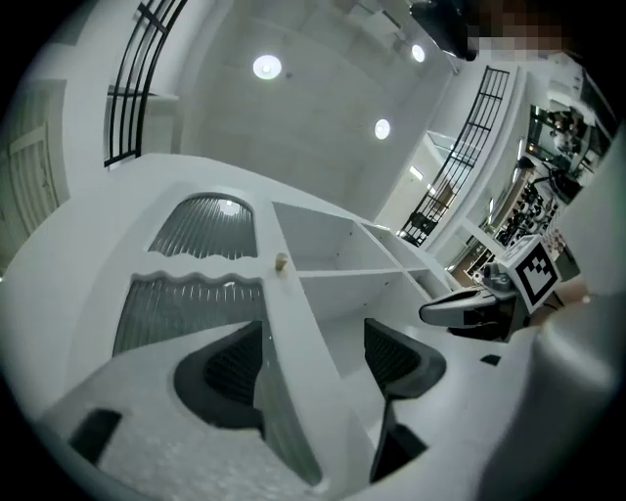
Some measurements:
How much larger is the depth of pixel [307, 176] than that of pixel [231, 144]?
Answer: About 1.35m.
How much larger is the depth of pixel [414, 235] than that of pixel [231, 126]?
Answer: About 1.54m.
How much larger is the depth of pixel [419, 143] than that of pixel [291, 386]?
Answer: About 3.57m.
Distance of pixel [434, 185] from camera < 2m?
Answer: No.
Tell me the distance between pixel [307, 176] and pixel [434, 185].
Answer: It comes to 4.19m.
